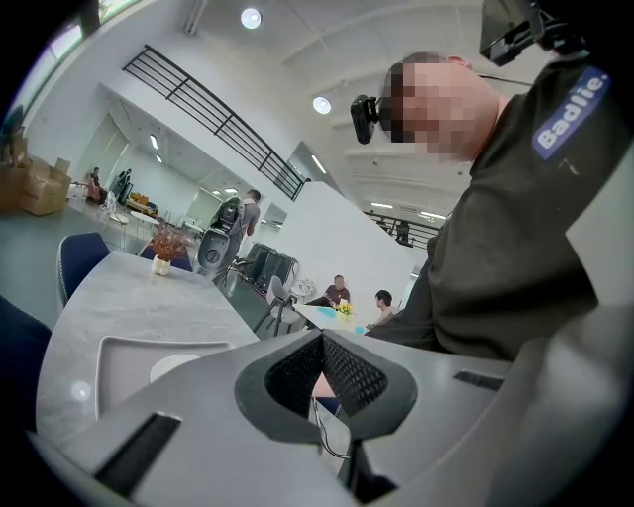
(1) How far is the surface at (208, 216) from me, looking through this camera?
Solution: 5.77 m
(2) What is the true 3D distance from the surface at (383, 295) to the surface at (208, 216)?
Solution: 7.42 m
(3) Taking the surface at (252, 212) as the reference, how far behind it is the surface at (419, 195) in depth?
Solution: 3.49 m
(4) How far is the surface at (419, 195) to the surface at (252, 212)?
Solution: 6.25 m
